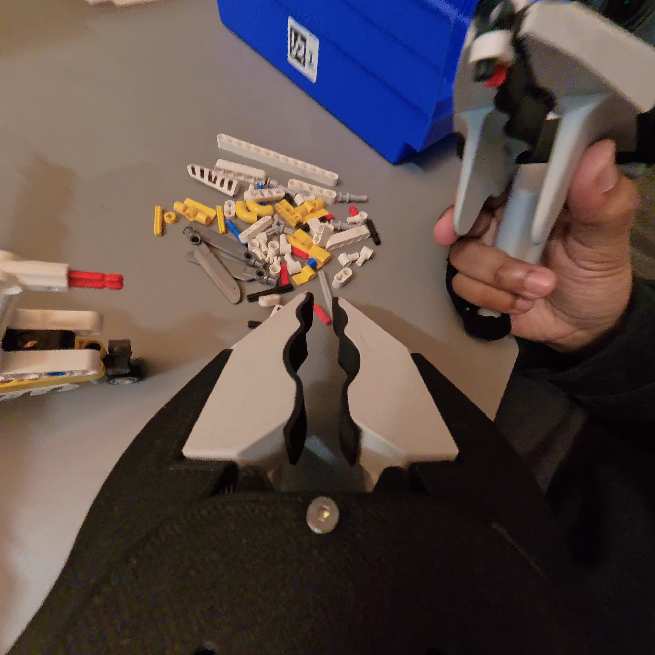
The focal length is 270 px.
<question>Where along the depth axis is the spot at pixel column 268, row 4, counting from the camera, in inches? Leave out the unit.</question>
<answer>9.8</answer>
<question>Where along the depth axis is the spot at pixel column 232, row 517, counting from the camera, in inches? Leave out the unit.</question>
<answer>2.0</answer>
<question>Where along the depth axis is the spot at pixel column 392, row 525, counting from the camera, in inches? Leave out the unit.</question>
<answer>1.9</answer>
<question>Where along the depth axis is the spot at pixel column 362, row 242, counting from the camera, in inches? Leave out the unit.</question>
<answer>8.6</answer>
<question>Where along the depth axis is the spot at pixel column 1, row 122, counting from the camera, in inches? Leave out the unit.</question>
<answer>7.9</answer>
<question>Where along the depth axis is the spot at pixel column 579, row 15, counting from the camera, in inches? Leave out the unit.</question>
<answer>2.7</answer>
